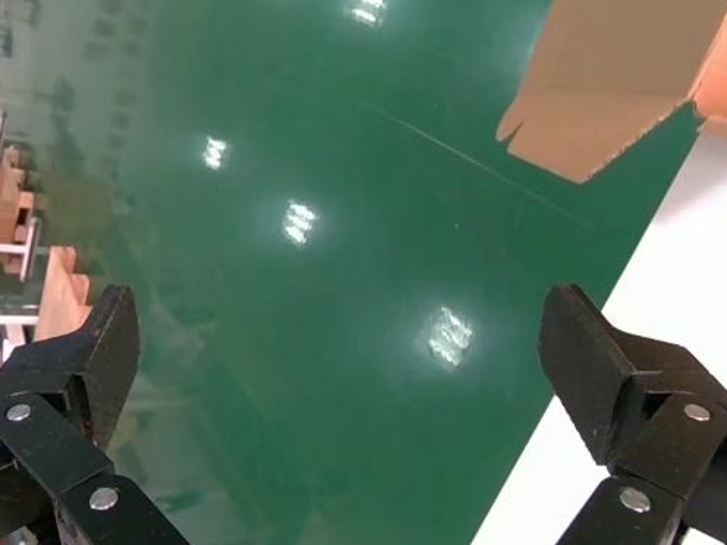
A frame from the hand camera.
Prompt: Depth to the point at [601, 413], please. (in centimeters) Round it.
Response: Around 13 cm.

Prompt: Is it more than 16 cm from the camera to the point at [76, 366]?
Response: No.

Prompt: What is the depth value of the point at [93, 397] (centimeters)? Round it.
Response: Around 12 cm.

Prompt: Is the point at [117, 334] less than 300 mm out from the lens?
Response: Yes.

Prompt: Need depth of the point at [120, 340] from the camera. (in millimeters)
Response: Around 140 mm.

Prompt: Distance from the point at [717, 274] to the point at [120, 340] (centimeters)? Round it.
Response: Around 27 cm.

